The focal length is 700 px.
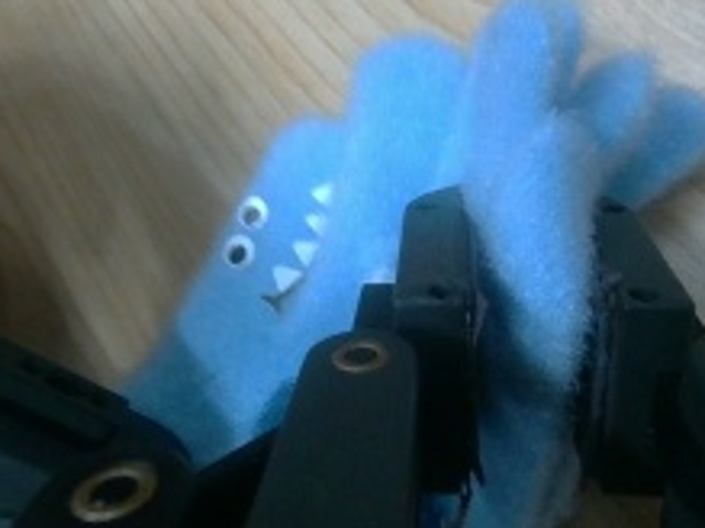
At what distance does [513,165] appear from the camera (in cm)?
8.3

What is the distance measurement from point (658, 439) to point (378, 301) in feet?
0.114

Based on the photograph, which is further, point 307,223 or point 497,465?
point 307,223

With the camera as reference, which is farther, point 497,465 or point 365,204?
point 365,204

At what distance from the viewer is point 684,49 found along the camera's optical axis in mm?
116

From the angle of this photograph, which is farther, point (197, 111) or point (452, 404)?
point (197, 111)

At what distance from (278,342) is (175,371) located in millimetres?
17

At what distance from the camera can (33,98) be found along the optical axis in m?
0.191

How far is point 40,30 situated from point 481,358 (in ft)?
0.564

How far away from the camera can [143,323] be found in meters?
0.150

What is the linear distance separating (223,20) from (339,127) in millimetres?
63

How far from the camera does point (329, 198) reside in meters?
0.113

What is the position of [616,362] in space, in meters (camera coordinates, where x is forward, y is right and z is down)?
(0.072, 0.028, 0.010)

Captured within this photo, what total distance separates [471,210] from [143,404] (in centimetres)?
5.9

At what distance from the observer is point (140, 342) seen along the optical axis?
0.148 m

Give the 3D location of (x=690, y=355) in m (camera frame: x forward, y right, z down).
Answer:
(0.067, 0.034, 0.009)

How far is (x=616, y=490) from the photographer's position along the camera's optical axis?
75 mm

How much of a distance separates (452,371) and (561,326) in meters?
0.013

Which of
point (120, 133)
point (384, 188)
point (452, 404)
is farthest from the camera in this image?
point (120, 133)

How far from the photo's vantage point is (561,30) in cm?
9.0

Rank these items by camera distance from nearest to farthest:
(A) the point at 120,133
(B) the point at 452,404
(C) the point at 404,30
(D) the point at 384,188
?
(B) the point at 452,404, (D) the point at 384,188, (C) the point at 404,30, (A) the point at 120,133

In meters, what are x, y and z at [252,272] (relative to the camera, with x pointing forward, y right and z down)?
(0.116, -0.016, 0.001)

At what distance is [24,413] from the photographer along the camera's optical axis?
0.336 ft
